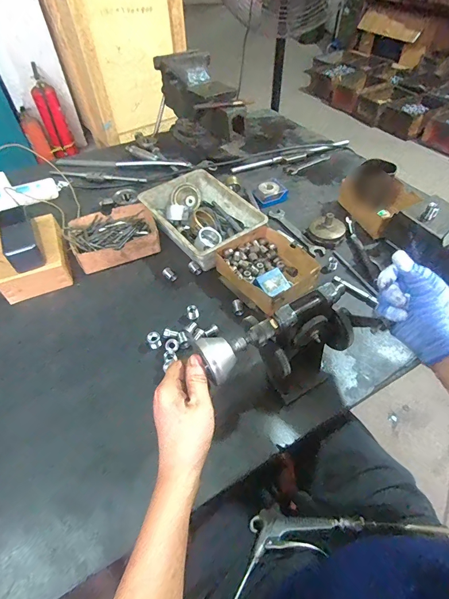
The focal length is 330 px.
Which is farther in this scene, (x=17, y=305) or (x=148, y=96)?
(x=148, y=96)

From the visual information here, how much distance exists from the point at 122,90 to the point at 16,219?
1652 millimetres

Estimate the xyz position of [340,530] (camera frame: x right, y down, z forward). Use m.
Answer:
(0.168, 0.335, 0.479)

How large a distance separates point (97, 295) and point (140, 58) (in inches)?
70.81

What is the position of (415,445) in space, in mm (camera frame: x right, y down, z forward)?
(587, 447, 1015)

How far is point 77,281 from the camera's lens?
65.6 cm

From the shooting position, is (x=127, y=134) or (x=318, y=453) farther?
(x=127, y=134)

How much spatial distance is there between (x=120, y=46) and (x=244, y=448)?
209.4 cm

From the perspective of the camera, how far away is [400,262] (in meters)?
0.384

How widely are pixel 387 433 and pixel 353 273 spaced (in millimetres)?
668

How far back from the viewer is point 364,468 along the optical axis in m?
0.528

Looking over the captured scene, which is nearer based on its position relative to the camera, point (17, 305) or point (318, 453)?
point (318, 453)

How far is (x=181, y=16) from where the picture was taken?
6.027 feet

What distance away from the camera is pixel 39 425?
47.2 cm

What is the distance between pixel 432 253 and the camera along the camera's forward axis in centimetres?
57.9

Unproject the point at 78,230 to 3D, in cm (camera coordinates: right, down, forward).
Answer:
(-30.5, -14.4, 68.9)

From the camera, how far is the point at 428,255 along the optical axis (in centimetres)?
58.8

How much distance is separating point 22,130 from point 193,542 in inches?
92.12

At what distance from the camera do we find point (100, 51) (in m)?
1.727

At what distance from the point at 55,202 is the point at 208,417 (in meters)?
0.764

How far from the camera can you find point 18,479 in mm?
430

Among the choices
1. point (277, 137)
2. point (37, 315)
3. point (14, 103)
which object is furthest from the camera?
point (14, 103)

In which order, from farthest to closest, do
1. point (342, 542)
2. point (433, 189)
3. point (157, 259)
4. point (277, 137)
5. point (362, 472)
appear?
1. point (433, 189)
2. point (277, 137)
3. point (157, 259)
4. point (362, 472)
5. point (342, 542)
